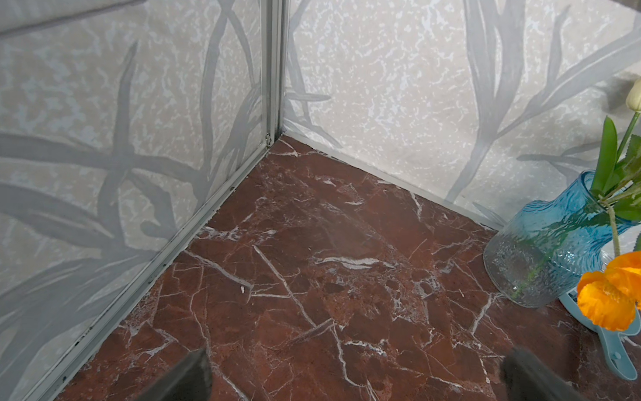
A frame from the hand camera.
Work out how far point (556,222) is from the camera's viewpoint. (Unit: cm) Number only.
36.4

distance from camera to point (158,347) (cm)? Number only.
35.1

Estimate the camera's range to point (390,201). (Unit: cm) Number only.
53.1

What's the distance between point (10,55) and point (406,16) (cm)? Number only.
41.3

